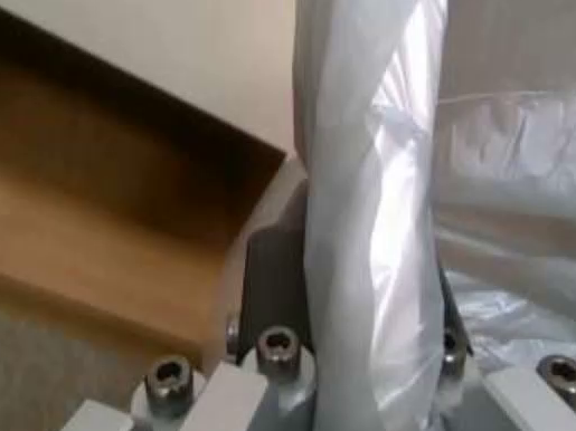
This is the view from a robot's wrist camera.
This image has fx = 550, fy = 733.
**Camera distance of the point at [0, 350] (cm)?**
50

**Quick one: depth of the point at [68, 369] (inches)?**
21

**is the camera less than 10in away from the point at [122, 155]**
no

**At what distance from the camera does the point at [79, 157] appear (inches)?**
22

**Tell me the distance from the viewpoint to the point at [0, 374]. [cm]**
50

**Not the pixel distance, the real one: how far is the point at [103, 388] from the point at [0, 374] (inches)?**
4

